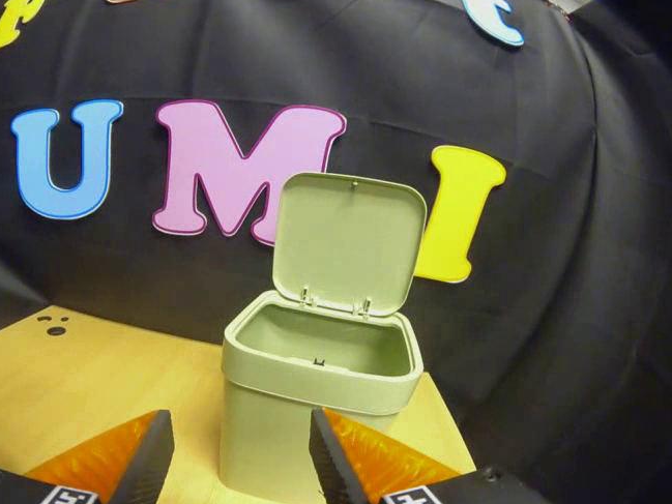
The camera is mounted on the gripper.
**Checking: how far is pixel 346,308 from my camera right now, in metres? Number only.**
0.469

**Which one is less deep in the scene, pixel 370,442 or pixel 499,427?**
pixel 370,442

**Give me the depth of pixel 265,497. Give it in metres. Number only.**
0.329

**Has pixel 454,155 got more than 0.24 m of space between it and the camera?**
Yes

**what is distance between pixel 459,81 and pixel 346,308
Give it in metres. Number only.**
0.533

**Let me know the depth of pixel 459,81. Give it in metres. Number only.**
0.535

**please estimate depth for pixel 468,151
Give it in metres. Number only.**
0.576

